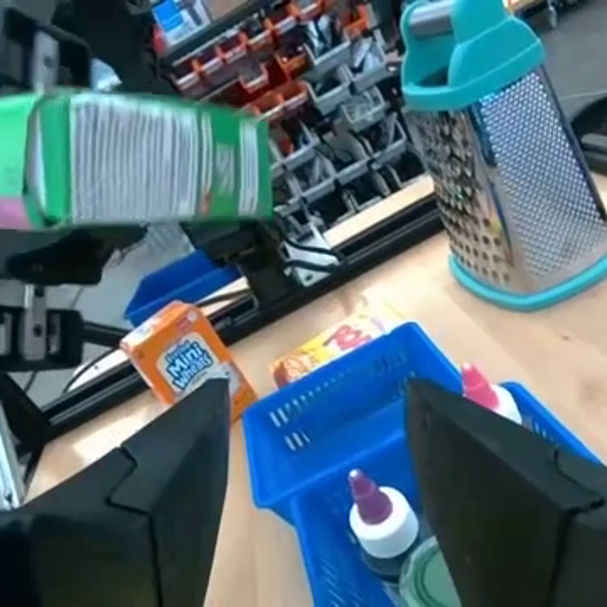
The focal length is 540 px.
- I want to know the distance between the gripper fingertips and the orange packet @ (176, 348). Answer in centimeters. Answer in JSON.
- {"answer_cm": 39.7}
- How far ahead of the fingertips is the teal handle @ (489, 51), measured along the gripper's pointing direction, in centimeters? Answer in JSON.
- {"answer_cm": 31.8}
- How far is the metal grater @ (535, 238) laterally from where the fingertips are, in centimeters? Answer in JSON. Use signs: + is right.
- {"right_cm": 20.4}
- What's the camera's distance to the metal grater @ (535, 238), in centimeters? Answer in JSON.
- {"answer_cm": 42.6}
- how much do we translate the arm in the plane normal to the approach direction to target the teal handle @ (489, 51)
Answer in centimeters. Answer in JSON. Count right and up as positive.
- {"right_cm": 14.7, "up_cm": 9.0}
